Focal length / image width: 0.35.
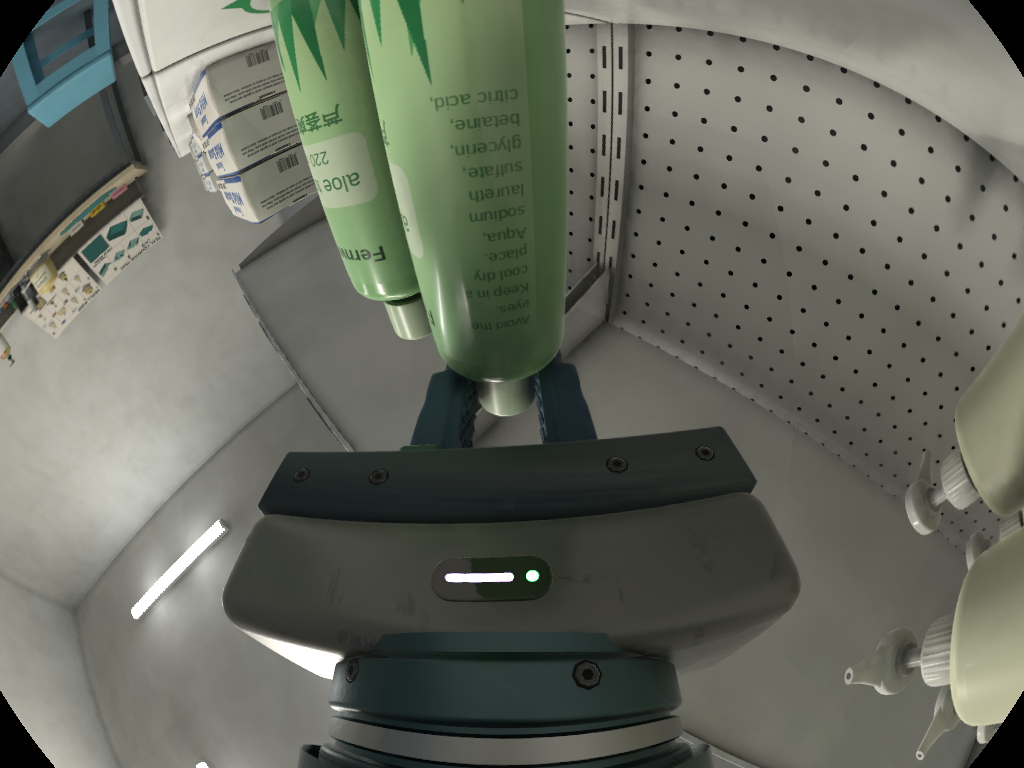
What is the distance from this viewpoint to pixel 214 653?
42.44 inches

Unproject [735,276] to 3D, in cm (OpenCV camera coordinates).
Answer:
(23.9, -11.5, 32.1)

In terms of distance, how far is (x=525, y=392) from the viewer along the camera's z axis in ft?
0.46

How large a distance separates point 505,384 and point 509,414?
0.02 meters

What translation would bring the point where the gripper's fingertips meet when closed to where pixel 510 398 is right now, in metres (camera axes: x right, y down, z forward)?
(0.002, 0.019, -0.025)

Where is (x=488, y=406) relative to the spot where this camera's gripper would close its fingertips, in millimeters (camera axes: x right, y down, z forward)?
(-6, 23, -18)

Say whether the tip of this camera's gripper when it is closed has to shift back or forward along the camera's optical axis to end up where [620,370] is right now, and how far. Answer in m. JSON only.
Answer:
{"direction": "forward", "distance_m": 0.261}

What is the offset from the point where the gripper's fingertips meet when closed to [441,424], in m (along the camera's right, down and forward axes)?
(-0.018, 0.026, -0.057)

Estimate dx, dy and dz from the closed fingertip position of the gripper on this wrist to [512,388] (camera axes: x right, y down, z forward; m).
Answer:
(0.003, 0.015, -0.029)

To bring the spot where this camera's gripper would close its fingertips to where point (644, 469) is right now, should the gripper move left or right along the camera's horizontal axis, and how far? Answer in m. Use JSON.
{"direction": "right", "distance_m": 0.030}

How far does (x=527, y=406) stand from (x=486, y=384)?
0.90 inches

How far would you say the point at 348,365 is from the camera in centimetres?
46.9

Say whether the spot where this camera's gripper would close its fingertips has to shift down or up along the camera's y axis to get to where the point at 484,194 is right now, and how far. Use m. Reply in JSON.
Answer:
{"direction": "up", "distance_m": 0.026}

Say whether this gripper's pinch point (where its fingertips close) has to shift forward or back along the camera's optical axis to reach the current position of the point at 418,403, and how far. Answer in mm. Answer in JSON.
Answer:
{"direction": "forward", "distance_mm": 252}

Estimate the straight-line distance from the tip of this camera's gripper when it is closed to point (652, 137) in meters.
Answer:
0.30

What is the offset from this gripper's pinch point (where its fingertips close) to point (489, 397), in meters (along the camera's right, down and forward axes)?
(-0.006, 0.019, -0.023)

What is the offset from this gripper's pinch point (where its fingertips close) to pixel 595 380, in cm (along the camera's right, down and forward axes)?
(10.2, 0.9, 25.4)

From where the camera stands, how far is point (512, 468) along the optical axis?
0.07m

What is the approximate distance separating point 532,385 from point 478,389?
2.1 centimetres

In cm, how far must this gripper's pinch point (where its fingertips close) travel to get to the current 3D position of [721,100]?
31.0
